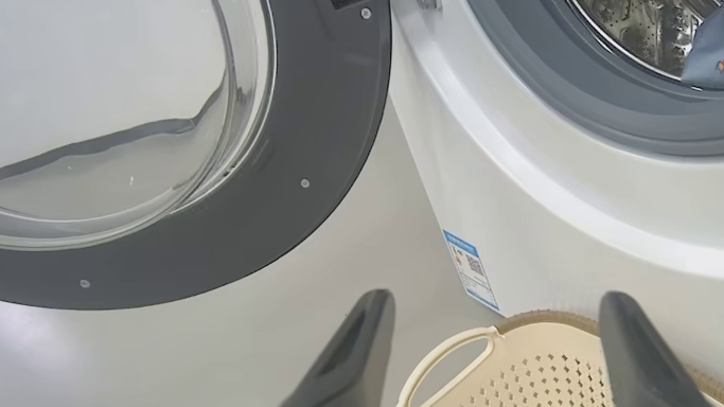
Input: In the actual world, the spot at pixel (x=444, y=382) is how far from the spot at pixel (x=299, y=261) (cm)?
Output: Close to 56.4 cm.
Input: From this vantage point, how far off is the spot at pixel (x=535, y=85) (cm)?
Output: Depth: 38.8 cm.
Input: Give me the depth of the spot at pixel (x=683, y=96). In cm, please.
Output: Around 32.3 cm.
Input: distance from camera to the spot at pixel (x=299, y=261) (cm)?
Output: 97.6 cm.
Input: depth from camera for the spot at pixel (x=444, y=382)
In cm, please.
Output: Close to 44.5 cm.
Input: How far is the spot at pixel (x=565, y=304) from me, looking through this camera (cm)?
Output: Roughly 47.2 cm.
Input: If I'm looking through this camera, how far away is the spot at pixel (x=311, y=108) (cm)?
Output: Somewhere near 45.9 cm.
